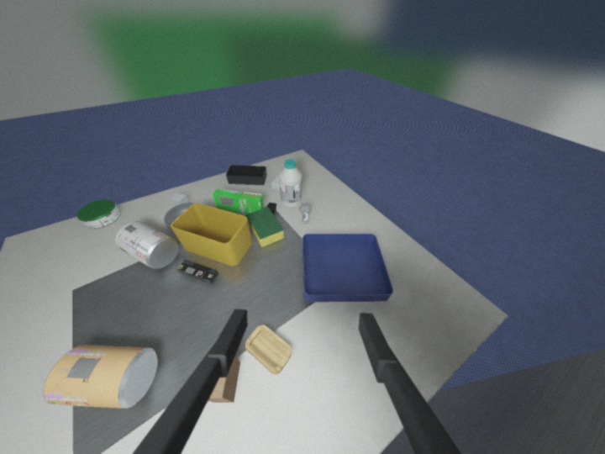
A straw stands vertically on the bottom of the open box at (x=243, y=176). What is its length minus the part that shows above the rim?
30 mm
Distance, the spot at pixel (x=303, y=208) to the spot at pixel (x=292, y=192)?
56 mm
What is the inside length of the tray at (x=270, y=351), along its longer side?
61 mm
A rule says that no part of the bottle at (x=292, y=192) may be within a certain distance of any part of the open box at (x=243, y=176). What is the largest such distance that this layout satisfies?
85 mm
